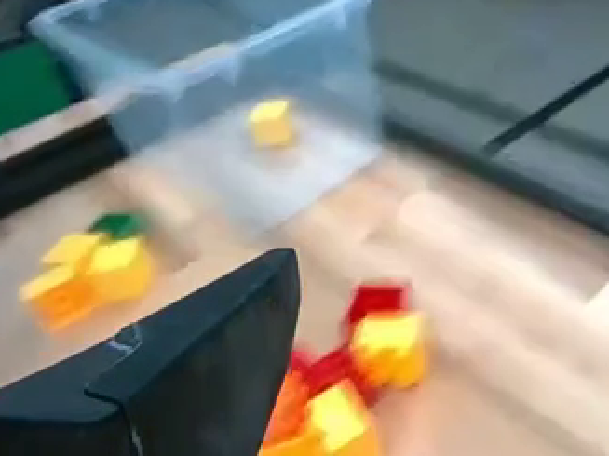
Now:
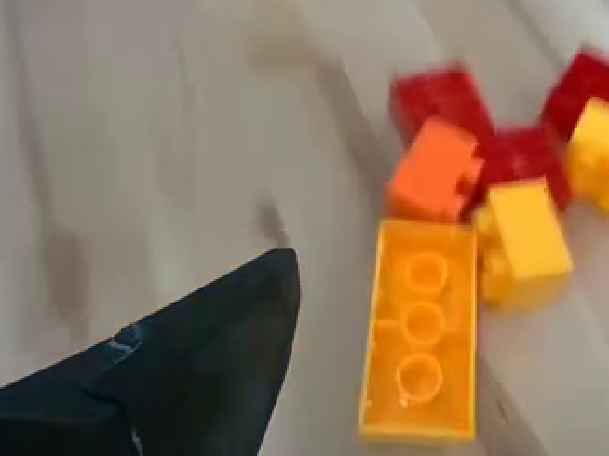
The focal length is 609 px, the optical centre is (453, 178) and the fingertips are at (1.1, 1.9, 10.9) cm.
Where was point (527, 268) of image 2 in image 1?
[338, 443]
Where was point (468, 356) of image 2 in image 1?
out of view
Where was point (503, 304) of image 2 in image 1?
out of view
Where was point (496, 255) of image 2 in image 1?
[320, 444]
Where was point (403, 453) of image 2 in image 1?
out of view
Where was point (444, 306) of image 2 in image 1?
out of view
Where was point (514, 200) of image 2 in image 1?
[324, 400]
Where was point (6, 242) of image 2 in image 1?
out of view
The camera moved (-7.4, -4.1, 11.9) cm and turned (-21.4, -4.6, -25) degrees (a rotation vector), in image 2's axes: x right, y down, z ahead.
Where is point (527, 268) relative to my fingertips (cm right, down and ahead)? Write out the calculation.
Match in image 1: (338, 443)
Lens distortion: small
Without the rotation = (338, 443) rotated by (21.4, 4.6, 25) degrees = (347, 149)
Shift in x = 347 - 527 = -180 px
Pixels from centre = 347 - 453 = -106 px
Depth = (focal length · move right - pixels from centre · move ahead) / shift = (609 · (-7.4) - (-106) · 11.9) / (-180) = (-4506.6 - (-1261.4)) / (-180) = -3245.2 / (-180) = 18.0 cm
Right of the camera = (x - centre x) · depth / focal length = (527 - 453) · 18.0 / 609 = 2.2 cm
Down from the camera = (y - centre y) · depth / focal length = (268 - 178) · 18.0 / 609 = 2.7 cm
From the fingertips = (right, down, depth) - fingertips = (2.2, 2.7, 18.0) - (1.1, 1.9, 10.9) = (1.1, 0.8, 7.1) cm
Between the fingers? no
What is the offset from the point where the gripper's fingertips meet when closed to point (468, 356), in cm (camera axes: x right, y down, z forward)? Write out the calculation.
Match in image 1: out of view, so can't triangulate
Depth ≈ 17.6 cm
Right of the camera = (x - centre x) · depth / focal length = (468 - 453) · 17.6 / 609 = 0.4 cm
Down from the camera = (y - centre y) · depth / focal length = (356 - 178) · 17.6 / 609 = 5.1 cm
From the fingertips = (right, down, depth) - fingertips = (0.4, 5.1, 17.6) - (1.1, 1.9, 10.9) = (-0.7, 3.2, 6.7) cm
Between the fingers? no
